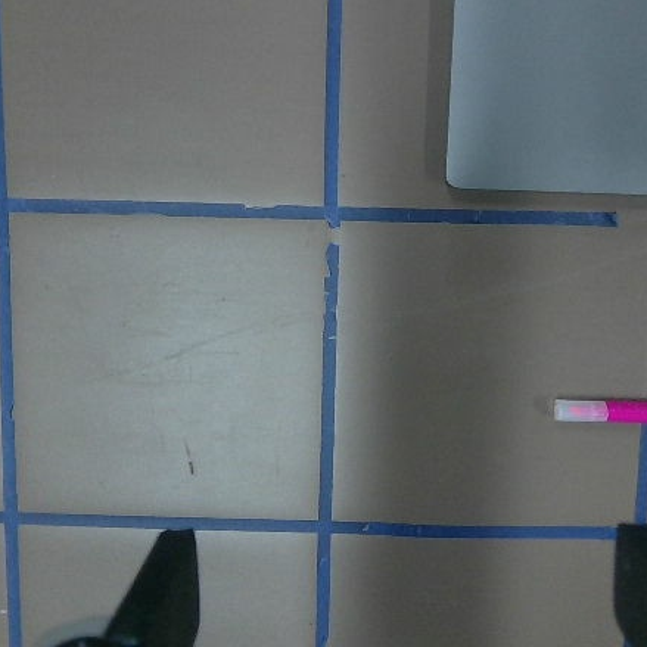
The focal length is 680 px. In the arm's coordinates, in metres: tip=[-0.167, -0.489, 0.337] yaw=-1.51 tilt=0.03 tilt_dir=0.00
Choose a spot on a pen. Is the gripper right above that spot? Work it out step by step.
Pen: pixel (643, 414)
Where the gripper would land: (368, 333)
Gap right in the image ≈ 0.201 m
Gap up in the image ≈ -0.064 m
Image right, in the arm's axes = (cos(yaw), sin(yaw)) = (cos(-1.51), sin(-1.51)) = (0.061, -0.998)
Image up, in the arm's axes = (-sin(yaw), cos(yaw)) = (0.998, 0.061)
Move = gap right × image right + gap up × image up = 0.201 × (0.061, -0.998) + (-0.064) × (0.998, 0.061) = (-0.052, -0.205) m
New position = tip + move = (-0.167, -0.489) + (-0.052, -0.205) = (-0.219, -0.694) m
Length of the move = √((-0.052)² + (-0.205)²) = 0.211 m
Lined up (within 0.02 m)? 0.211 ≥ 0.02, so no
